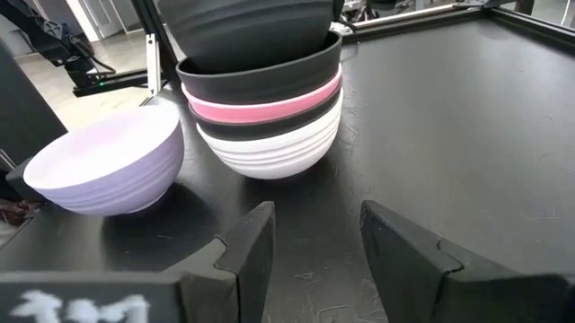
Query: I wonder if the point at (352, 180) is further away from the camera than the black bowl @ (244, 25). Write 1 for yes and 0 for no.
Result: 1
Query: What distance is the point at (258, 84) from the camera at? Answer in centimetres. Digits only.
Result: 20.8
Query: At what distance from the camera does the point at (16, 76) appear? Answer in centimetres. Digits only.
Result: 59.3
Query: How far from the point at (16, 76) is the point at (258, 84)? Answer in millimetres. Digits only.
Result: 676
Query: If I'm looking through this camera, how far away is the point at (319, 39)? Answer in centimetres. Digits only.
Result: 24.0
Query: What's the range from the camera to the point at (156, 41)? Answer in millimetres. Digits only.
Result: 673
